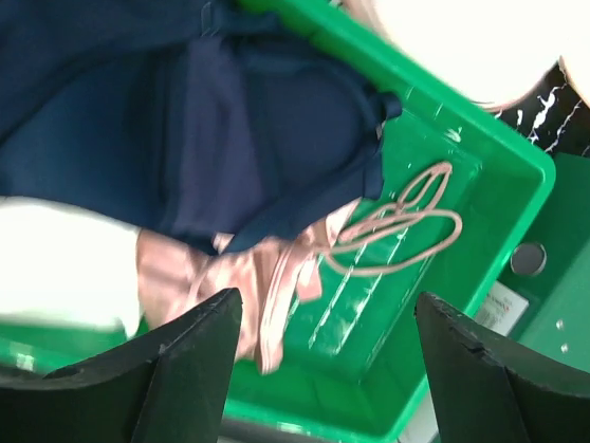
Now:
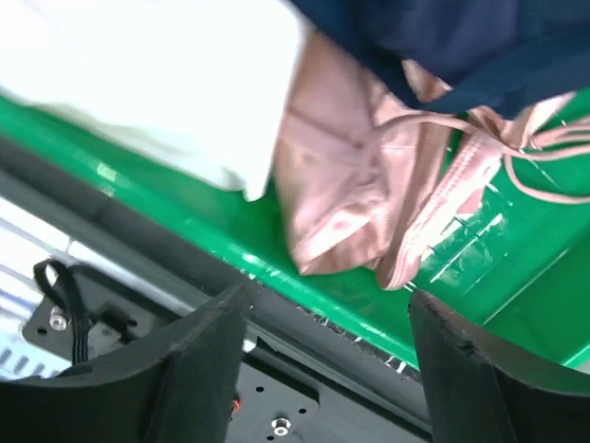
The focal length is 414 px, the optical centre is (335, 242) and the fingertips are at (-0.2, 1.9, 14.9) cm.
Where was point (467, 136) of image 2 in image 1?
[281, 251]
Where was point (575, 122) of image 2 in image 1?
[366, 217]
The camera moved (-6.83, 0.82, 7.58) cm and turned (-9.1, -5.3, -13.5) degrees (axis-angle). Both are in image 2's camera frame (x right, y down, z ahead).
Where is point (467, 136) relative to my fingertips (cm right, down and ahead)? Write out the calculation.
In image 1: (281, 251)
Lens distortion: small
Without the rotation = (281, 251) rotated by (9.1, 5.3, 13.5) degrees = (326, 177)
Parallax in x = 326 − 467 = -141 px
Pixels from centre = 326 − 335 = -9 px
Depth = (focal length × move right − pixels from centre × move ahead) ÷ parallax = (414 × (-6.83) − (-9) × 7.58) ÷ (-141) = (-2827.62 − (-68.22)) ÷ (-141) = -2759.4 ÷ (-141) = 19.6 cm
Right of the camera = (x − centre x) × depth ÷ focal length = (467 − 335) × 19.6 ÷ 414 = 6.2 cm
Down from the camera = (y − centre y) × depth ÷ focal length = (136 − 242) × 19.6 ÷ 414 = -5.0 cm
Offset = (right, down, depth) − fingertips = (6.2, -5.0, 19.6) − (-0.2, 1.9, 14.9) = (6.4, -6.9, 4.7) cm
Between the fingers? no
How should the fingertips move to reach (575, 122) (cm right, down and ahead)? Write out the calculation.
In image 1: (366, 217)
Lens distortion: small
Without the rotation = (366, 217) rotated by (9.1, 5.3, 13.5) degrees = (419, 163)
Parallax in x = 419 − 575 = -156 px
Pixels from centre = 419 − 335 = 84 px
Depth = (focal length × move right − pixels from centre × move ahead) ÷ parallax = (414 × (-6.83) − 84 × 7.58) ÷ (-156) = (-2827.62 − 636.72) ÷ (-156) = -3464.34 ÷ (-156) = 22.2 cm
Right of the camera ≈ 13.1 cm
Down from the camera ≈ -6.6 cm
Offset = (right, down, depth) − fingertips = (13.1, -6.6, 22.2) − (-0.2, 1.9, 14.9) = (13.3, -8.5, 7.3) cm
Between the fingers? no
